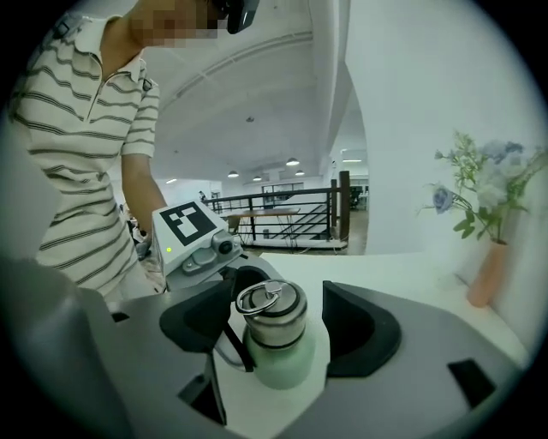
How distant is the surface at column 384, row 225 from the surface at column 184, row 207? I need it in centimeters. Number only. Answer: 89.3
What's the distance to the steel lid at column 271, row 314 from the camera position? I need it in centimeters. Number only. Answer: 7.3
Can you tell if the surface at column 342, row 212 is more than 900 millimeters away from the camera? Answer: yes
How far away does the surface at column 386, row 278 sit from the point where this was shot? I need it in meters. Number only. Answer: 0.243
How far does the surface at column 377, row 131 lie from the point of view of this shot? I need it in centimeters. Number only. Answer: 56.5
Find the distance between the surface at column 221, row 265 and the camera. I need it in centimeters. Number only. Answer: 14.0
